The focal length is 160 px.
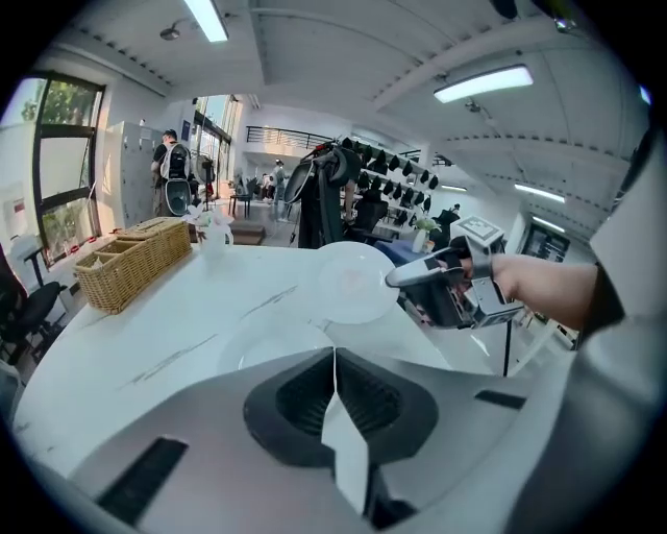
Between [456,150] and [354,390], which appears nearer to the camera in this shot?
[354,390]

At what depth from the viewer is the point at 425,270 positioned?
196 mm

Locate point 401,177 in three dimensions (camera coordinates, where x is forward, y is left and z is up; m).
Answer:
(2.409, -1.223, 1.606)

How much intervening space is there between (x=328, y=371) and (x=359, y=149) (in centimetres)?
273.7

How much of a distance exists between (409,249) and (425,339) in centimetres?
115.2

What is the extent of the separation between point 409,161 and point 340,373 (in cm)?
307.1

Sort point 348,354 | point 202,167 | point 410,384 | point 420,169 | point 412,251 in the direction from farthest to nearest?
1. point 202,167
2. point 420,169
3. point 412,251
4. point 348,354
5. point 410,384

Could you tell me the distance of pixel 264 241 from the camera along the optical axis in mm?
2605

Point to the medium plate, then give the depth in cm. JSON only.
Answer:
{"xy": [275, 349], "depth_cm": 19.1}

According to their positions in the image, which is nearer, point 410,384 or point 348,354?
point 410,384

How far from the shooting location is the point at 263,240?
2.618 meters

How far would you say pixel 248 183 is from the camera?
267.5 centimetres

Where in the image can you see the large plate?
[354, 283]

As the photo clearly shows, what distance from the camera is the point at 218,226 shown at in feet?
1.065

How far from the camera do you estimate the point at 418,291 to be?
207mm

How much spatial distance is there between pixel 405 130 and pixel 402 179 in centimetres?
135.0

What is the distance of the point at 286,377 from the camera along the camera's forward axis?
62 mm

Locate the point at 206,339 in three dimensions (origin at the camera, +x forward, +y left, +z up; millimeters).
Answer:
(175, 177, -100)

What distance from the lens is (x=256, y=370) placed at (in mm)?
66
